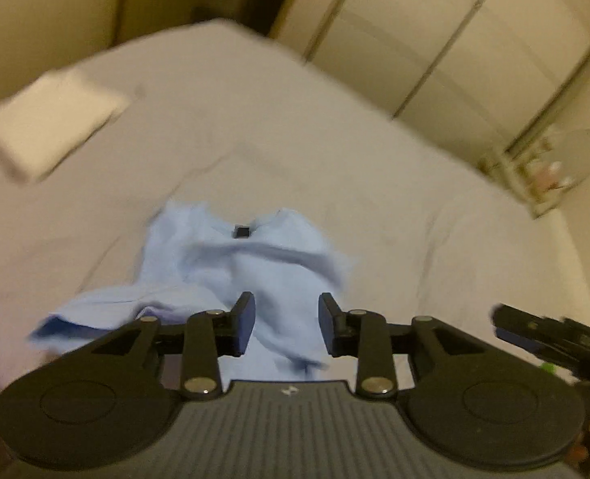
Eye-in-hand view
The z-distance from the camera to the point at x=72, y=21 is 1.000 m.
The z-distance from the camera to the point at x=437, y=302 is 0.717 m.
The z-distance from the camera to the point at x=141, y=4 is 1.305 m.
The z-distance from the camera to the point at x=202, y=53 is 0.903 m.
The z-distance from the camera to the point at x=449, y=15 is 1.374 m.
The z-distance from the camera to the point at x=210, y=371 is 0.068 m.
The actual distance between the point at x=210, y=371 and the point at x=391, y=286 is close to 0.694 m.
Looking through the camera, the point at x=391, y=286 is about 0.709 m away.
